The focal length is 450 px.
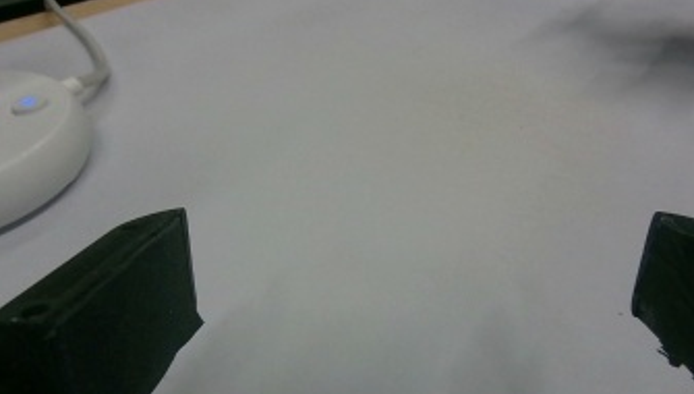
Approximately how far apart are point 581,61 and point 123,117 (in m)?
0.325

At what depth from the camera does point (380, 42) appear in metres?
0.359

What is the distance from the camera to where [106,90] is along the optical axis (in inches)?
11.64

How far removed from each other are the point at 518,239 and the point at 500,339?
54 millimetres

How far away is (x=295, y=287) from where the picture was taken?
17.8cm

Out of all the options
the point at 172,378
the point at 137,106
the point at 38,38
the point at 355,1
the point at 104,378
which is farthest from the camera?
the point at 355,1

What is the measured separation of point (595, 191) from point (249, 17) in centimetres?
31.0

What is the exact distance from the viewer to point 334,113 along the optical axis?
0.277 m

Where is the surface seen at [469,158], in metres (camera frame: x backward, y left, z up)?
(-0.243, -0.067, 0.021)

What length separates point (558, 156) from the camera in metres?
0.246

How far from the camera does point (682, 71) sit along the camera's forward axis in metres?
0.330

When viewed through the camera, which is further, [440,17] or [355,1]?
[355,1]

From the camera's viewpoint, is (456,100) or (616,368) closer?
(616,368)

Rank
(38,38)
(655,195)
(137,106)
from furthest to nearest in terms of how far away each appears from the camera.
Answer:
(38,38) > (137,106) > (655,195)

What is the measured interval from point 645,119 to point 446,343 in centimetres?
22.0

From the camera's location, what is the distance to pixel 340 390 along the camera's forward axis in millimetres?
146

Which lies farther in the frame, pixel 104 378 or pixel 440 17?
pixel 440 17

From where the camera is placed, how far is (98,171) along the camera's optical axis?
0.232m

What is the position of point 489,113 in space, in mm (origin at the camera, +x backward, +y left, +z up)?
(-280, -90, 53)

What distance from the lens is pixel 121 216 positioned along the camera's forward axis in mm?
207

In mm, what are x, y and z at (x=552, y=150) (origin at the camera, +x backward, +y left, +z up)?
(-250, -117, 27)

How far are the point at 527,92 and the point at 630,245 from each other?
0.461 ft
